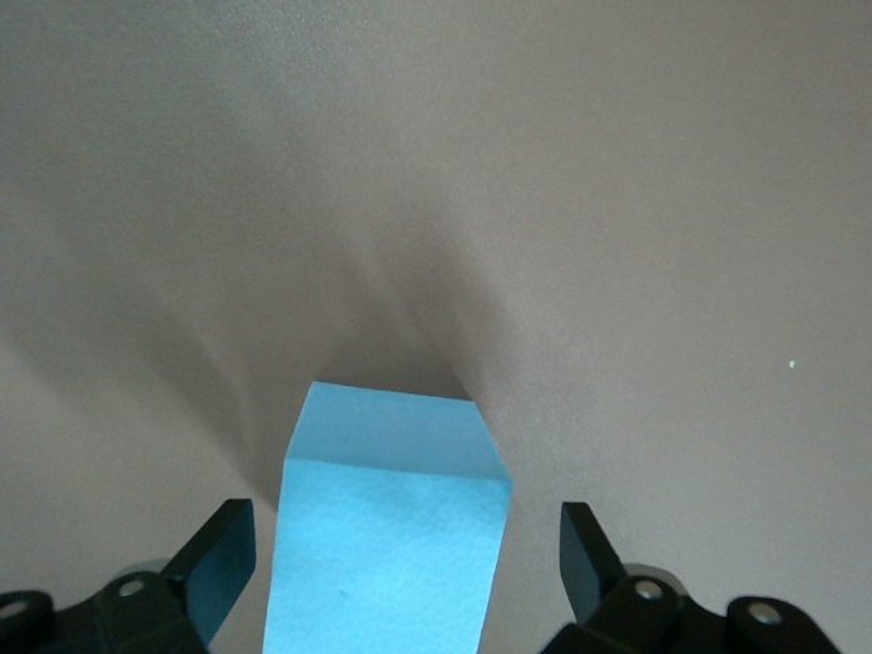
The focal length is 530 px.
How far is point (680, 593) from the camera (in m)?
0.107
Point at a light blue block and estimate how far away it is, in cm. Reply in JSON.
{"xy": [398, 487], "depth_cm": 13.1}
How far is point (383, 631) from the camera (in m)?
0.140
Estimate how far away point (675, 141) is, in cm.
18.1
